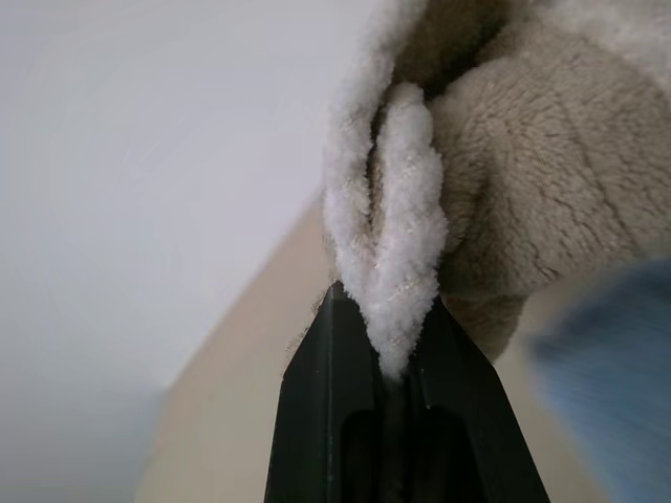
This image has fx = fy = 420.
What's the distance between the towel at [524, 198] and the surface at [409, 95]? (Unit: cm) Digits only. 2.7
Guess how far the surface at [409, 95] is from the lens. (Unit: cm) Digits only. 7.2
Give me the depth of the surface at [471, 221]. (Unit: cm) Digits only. 7.8
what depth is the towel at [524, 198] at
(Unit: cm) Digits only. 7.3
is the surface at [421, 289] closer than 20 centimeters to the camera Yep.
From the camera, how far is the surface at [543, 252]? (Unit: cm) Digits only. 7.4
